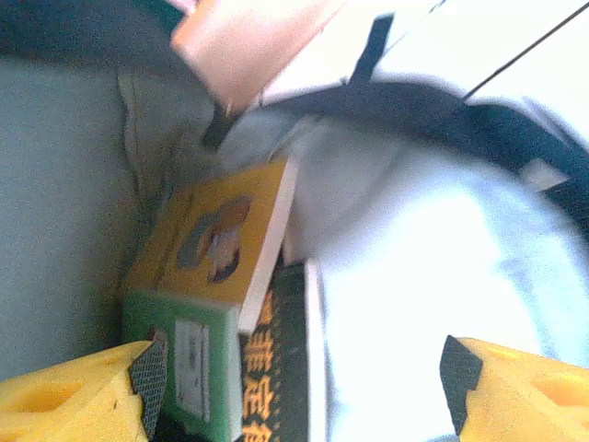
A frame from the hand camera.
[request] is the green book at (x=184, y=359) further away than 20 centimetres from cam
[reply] Yes
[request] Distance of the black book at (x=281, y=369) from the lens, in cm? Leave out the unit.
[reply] 26.0
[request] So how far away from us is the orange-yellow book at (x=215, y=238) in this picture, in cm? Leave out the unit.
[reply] 32.4
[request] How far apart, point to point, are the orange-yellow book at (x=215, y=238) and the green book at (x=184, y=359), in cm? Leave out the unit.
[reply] 10.3
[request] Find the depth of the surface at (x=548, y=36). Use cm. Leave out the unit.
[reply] 25.6
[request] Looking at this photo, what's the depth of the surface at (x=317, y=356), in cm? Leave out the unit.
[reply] 25.7
